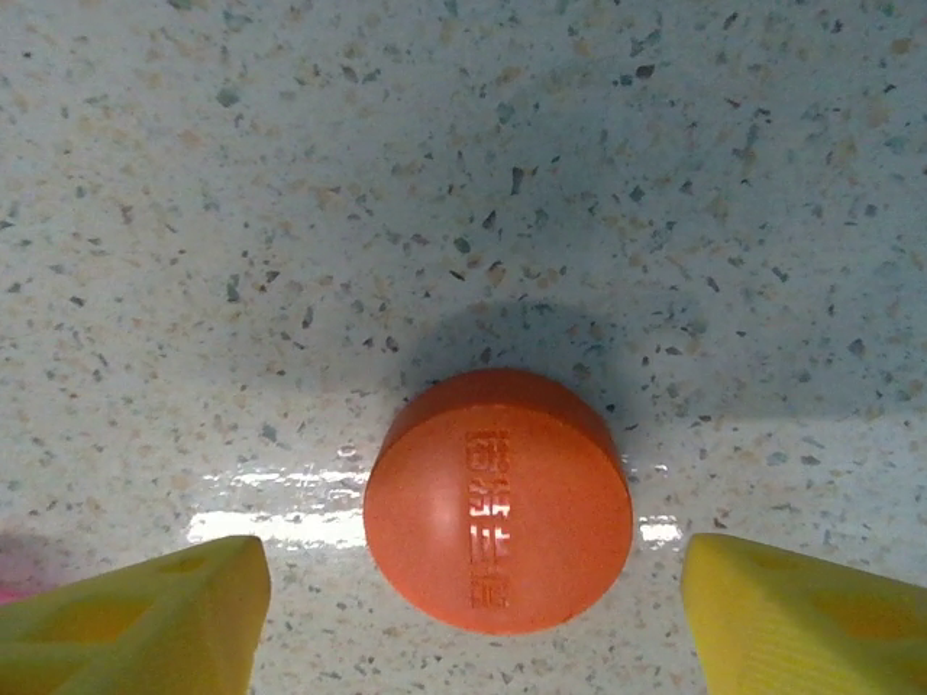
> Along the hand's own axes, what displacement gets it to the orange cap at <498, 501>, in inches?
0.2 inches to the right, 0.1 inches up and 0.5 inches forward
